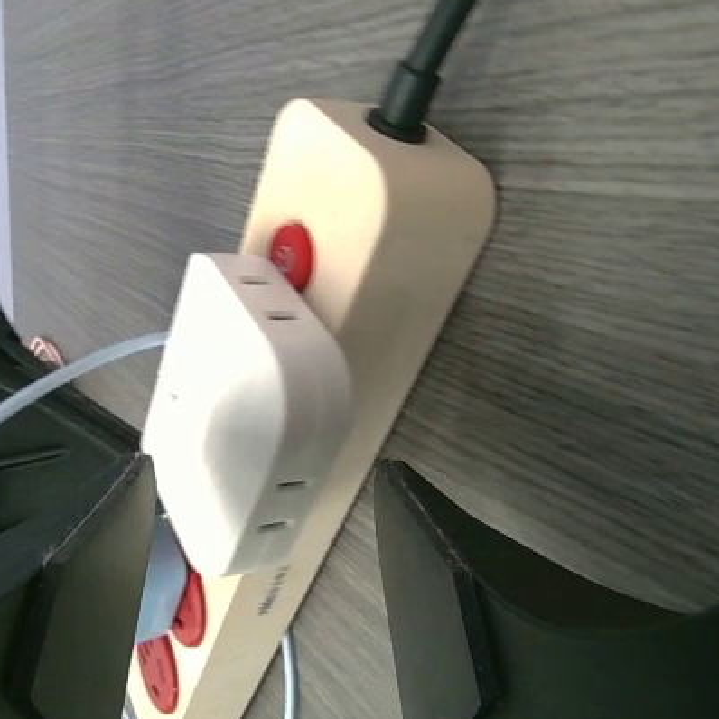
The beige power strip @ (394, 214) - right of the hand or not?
Yes
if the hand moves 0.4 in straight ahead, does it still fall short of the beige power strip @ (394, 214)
Yes
